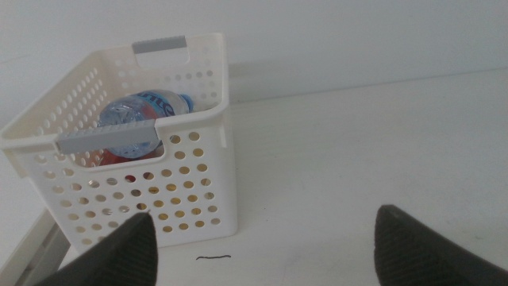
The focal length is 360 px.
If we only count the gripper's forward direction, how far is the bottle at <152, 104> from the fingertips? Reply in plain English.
Along the tool axis, the bottle at <152, 104> sits beyond the tool tip by 10.9 inches.

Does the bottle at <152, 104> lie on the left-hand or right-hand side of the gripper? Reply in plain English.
To grasp the bottle at <152, 104>, the jaws have to slide left.

